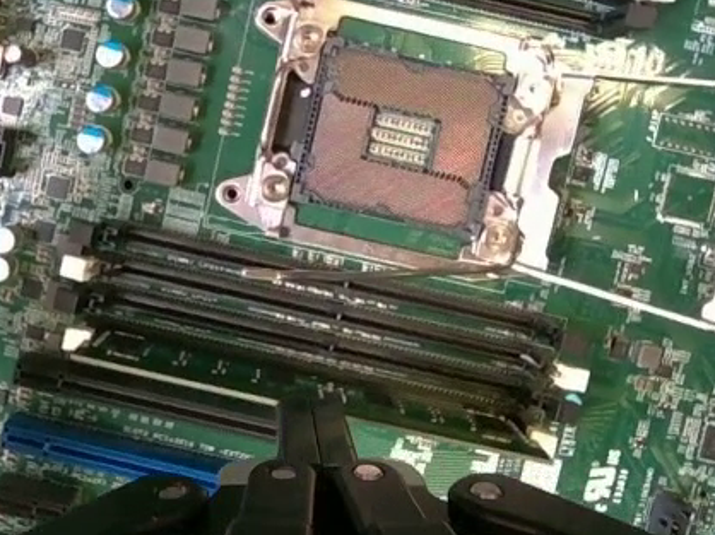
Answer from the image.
the CPU socket at pixel (382, 132) breadth ... 0.086 m.
